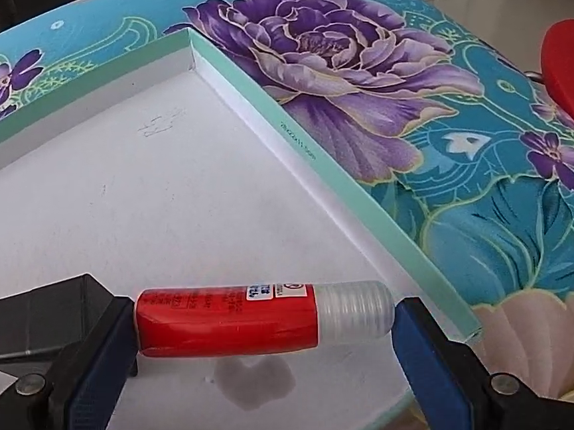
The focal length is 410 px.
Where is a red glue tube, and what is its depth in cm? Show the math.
Position in the image: (239, 318)
Endpoints: (265, 284), (268, 354)
Apparent size = sqrt((268 - 265)^2 + (354 - 284)^2) = 70 px
Physical size ≈ 2.0 cm
Distance from the camera = focal length * physical size / apparent size = 410 * 2.0 / 70 = 11.7 cm
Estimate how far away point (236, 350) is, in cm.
10.9
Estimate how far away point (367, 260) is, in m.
0.171
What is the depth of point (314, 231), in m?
0.182
